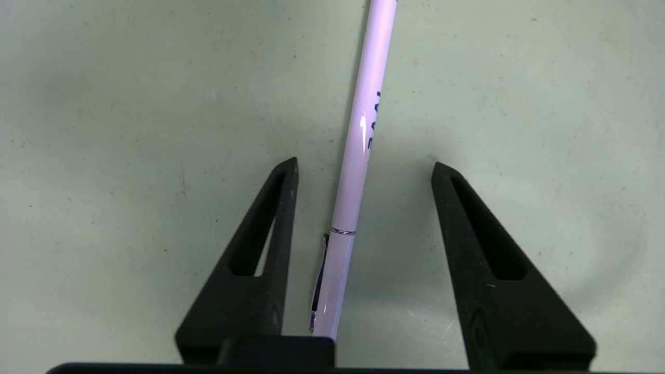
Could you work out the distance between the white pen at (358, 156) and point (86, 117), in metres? Approx. 0.098 meters
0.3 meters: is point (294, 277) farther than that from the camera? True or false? False
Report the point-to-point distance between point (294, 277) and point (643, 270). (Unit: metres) Approx. 0.132 meters
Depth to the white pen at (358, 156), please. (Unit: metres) Approx. 0.120 meters
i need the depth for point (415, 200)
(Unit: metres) Approx. 0.126 meters
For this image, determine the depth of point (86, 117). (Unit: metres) Approx. 0.119 meters
